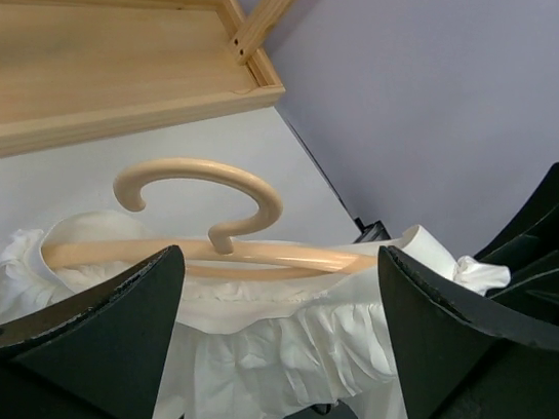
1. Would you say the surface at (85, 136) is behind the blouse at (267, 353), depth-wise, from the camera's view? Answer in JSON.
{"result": true}
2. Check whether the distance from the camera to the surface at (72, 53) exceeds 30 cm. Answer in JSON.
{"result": true}
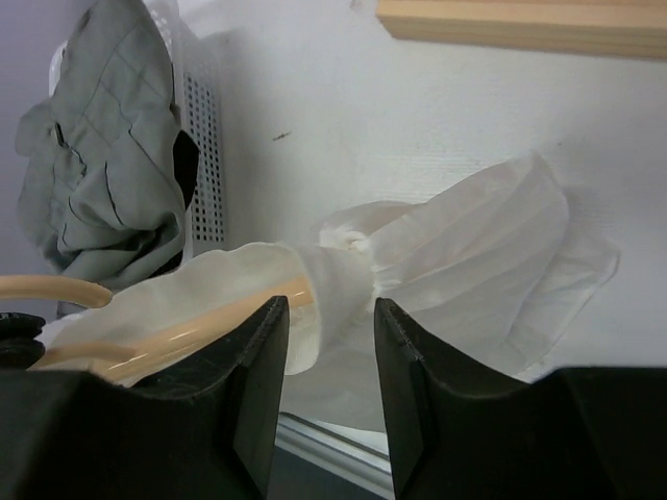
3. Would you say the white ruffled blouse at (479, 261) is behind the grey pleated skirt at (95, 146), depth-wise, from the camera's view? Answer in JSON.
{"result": false}
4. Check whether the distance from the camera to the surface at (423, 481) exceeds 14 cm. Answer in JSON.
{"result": false}
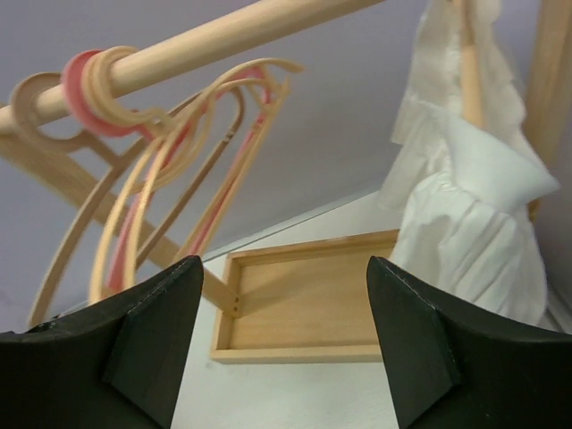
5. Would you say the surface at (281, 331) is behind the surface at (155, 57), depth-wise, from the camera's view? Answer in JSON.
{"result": true}
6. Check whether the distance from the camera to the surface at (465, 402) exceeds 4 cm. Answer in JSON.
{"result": true}
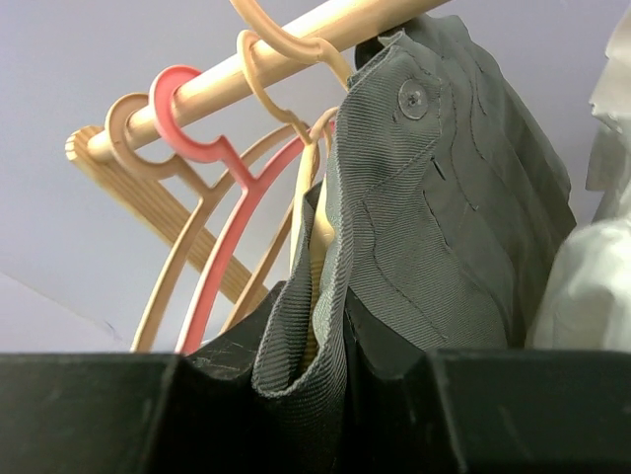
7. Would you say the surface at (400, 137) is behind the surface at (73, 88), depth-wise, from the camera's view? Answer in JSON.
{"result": false}
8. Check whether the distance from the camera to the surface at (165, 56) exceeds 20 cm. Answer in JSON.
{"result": true}
